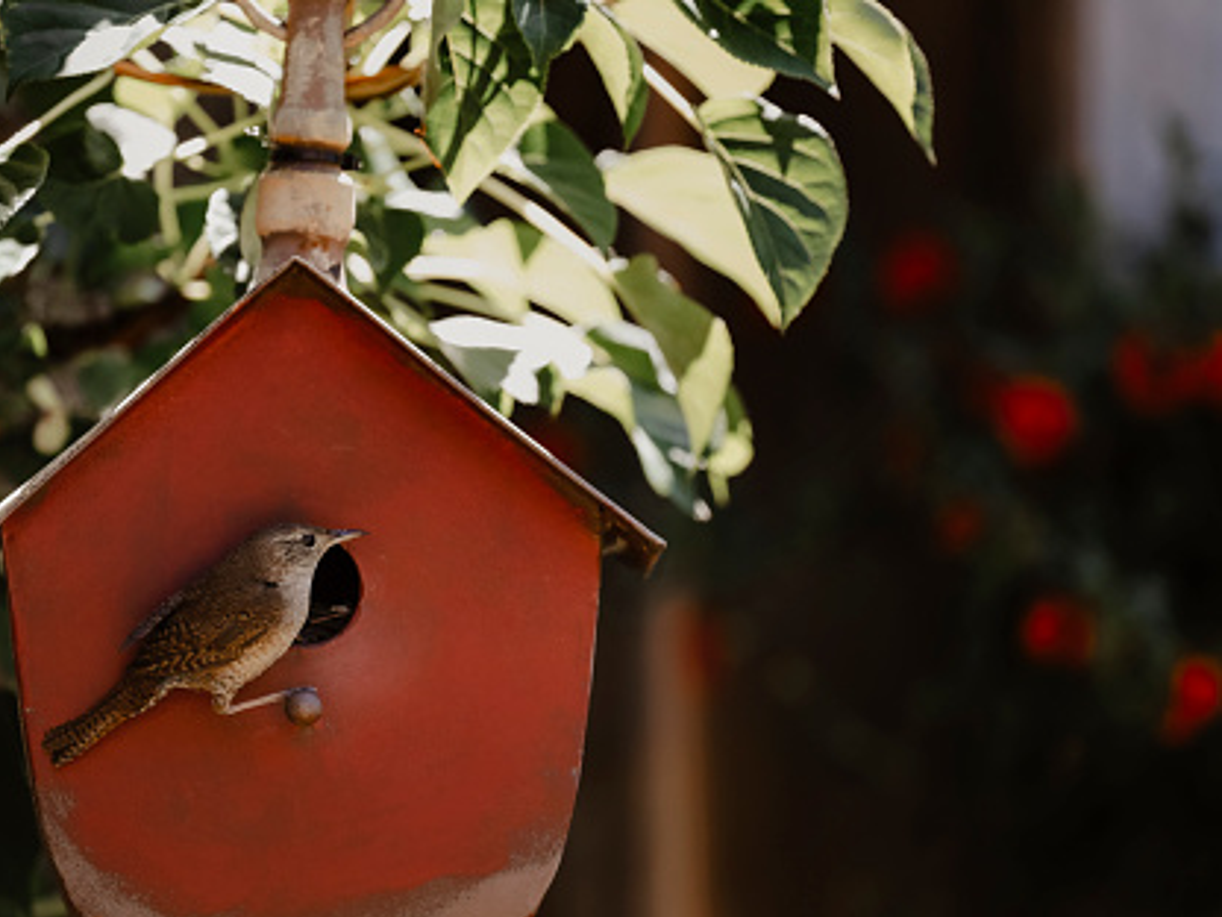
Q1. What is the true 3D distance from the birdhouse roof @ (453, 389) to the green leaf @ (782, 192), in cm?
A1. It comes to 12.9 cm.

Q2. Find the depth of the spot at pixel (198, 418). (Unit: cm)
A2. The depth is 93.6 cm.

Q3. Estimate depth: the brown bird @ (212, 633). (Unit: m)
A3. It's about 0.902 m away.

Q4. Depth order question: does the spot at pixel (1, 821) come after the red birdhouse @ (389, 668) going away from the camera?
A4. Yes

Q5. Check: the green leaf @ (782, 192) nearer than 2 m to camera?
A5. Yes

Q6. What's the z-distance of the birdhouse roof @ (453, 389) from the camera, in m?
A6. 0.945 m, roughly.

